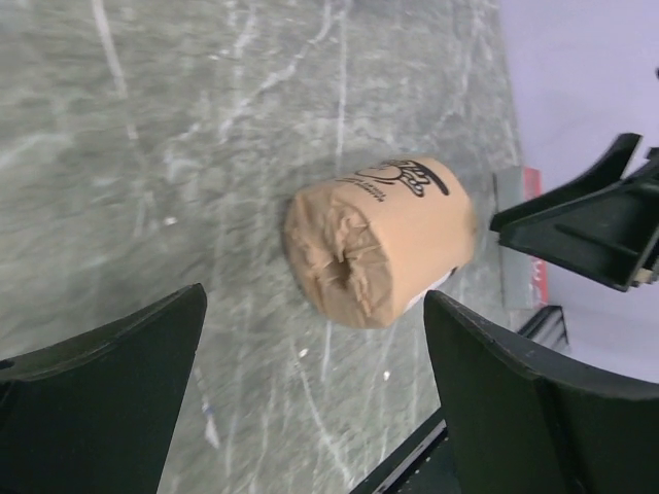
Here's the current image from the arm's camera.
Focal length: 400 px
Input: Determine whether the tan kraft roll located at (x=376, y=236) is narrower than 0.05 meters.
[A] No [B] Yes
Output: [A] No
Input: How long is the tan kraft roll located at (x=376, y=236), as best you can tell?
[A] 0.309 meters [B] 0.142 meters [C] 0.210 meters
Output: [B] 0.142 meters
